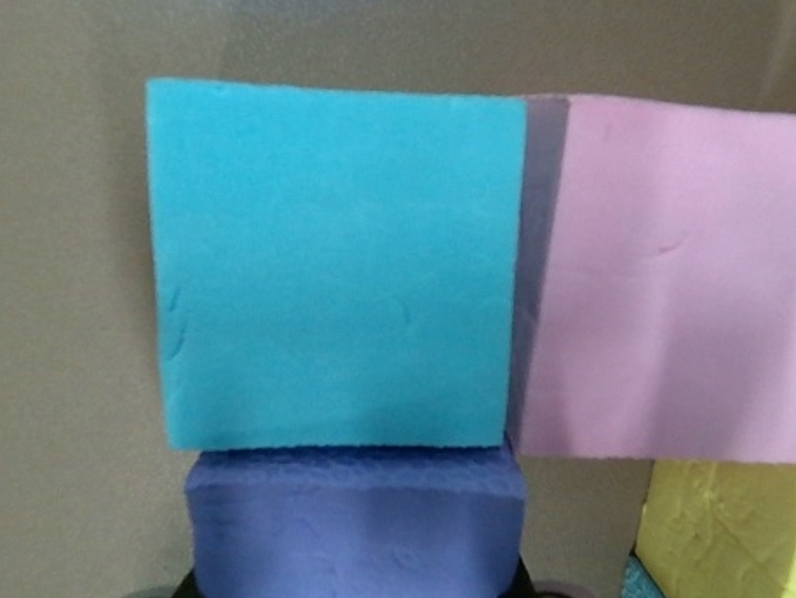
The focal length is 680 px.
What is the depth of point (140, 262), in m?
0.16
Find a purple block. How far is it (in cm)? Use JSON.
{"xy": [357, 564], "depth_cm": 11.0}
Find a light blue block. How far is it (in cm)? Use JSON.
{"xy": [333, 231], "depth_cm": 10.3}
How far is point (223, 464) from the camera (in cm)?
11.0
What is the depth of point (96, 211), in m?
0.16
